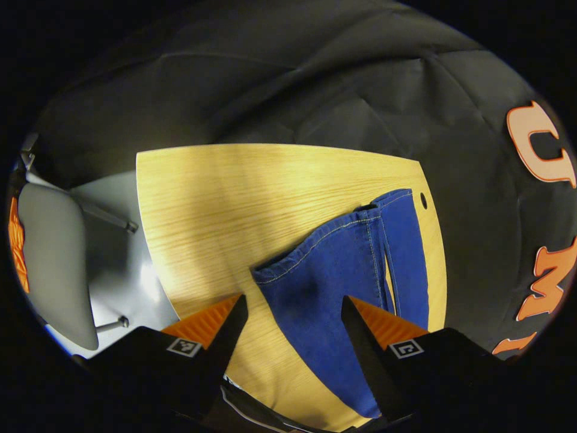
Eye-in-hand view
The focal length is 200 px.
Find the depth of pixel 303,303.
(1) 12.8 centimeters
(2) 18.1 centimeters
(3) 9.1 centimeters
2
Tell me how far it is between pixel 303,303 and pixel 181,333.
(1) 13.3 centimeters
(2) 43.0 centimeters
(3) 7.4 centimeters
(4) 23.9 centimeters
1
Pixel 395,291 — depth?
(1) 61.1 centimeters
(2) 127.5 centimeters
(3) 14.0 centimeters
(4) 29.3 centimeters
4
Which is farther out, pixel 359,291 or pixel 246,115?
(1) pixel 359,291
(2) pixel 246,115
2
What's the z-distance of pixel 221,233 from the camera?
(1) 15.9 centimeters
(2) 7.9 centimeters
1
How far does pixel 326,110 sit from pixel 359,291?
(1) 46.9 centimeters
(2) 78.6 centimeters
2
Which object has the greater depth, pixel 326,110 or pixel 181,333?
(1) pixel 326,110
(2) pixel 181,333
1
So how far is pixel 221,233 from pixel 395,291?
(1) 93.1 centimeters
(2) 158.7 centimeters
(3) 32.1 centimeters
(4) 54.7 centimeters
3
